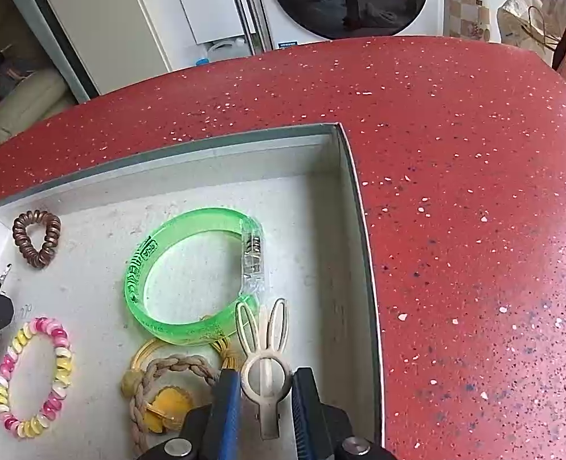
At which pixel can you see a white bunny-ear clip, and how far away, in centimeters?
(267, 377), 12.0 centimeters

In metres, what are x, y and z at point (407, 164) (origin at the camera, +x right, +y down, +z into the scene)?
(0.077, -0.043, 0.207)

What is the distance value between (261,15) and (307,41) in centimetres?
18.4

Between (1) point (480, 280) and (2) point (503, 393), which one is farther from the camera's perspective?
(1) point (480, 280)

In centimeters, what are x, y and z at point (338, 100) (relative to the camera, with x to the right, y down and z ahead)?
(4.4, -10.4, 26.3)

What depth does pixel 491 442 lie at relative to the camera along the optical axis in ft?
0.346

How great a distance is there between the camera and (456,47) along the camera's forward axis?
311mm

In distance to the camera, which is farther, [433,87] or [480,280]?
[433,87]

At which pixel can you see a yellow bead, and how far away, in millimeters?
(172, 406), 125 millimeters

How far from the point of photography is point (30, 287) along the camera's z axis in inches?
7.67

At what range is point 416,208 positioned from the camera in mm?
185

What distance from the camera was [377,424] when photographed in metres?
0.092

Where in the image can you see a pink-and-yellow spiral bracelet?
(11, 394)

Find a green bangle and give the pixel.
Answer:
(142,297)

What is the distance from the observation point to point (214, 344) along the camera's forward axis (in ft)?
0.481

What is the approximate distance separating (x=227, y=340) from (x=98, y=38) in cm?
103.1

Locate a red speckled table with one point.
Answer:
(529,274)

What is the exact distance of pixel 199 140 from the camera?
194mm

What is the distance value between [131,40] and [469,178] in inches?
38.22

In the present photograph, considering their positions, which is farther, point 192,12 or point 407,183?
point 192,12

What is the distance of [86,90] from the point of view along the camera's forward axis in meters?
0.953

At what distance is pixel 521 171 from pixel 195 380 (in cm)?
23.1
